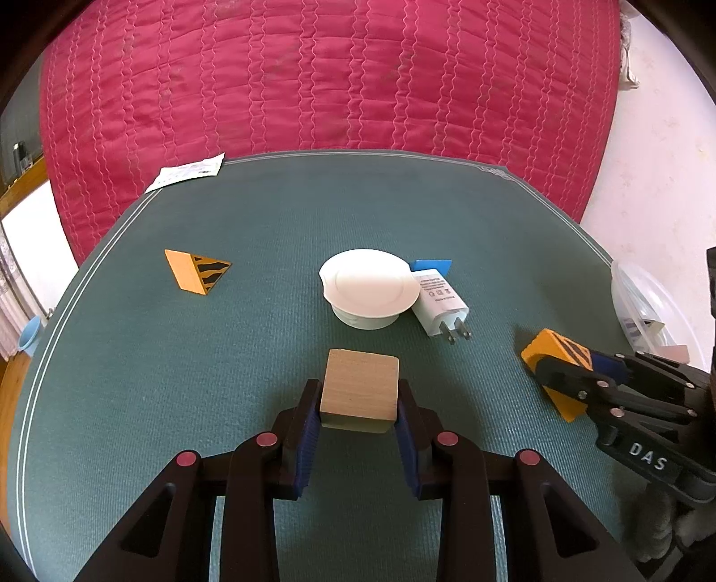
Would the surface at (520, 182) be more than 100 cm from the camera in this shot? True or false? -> False
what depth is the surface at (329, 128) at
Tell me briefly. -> It's 47.0 cm away.
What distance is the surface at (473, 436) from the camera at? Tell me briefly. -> I'd estimate 13.2 cm.
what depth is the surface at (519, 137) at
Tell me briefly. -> I'd estimate 52.6 cm.
